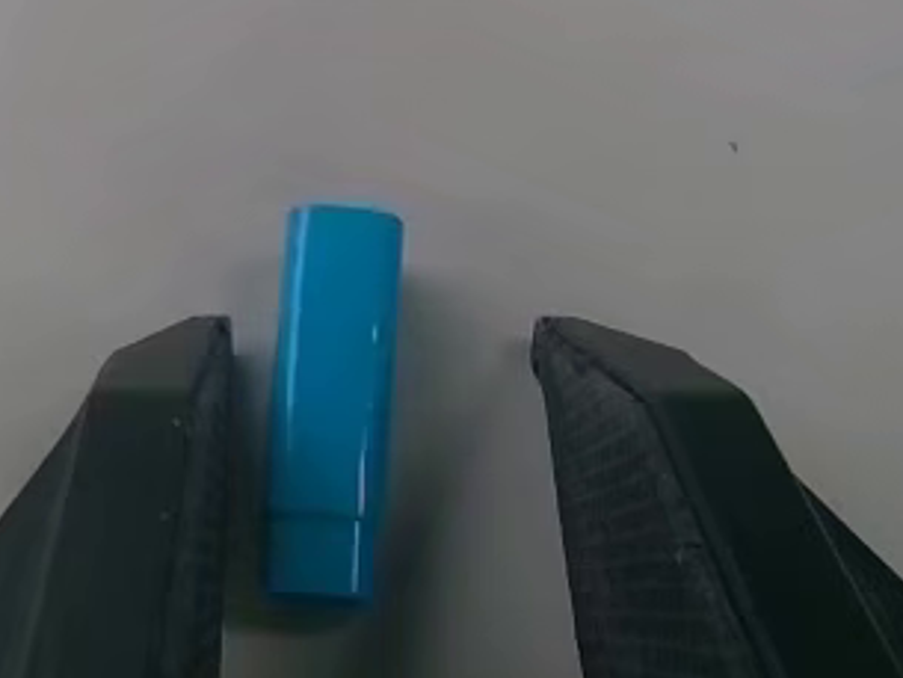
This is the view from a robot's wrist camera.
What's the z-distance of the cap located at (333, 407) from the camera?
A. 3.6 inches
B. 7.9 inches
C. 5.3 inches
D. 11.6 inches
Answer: A
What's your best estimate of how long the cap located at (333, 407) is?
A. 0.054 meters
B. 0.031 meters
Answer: B
